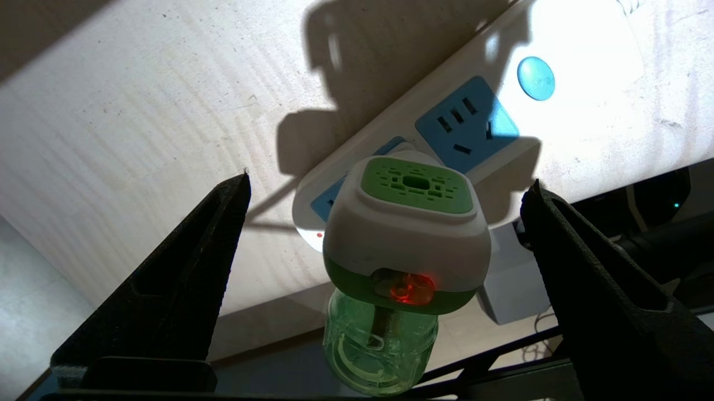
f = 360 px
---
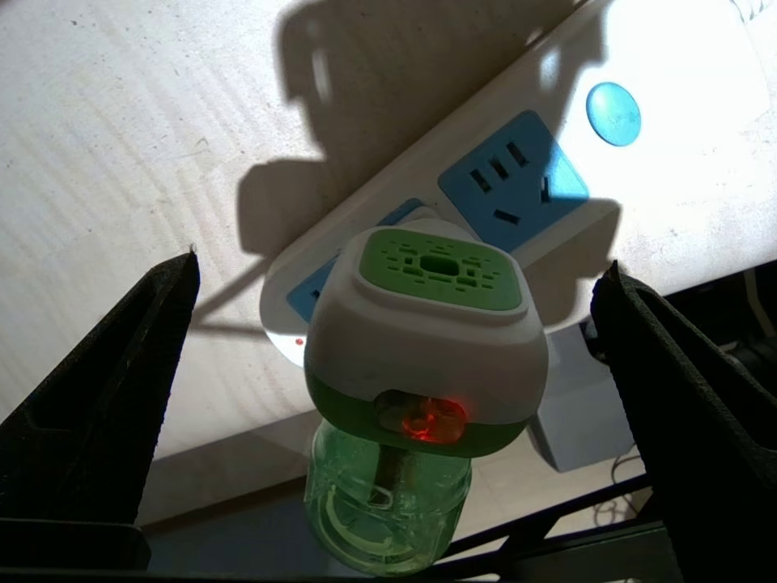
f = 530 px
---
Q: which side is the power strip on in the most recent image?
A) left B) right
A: B)
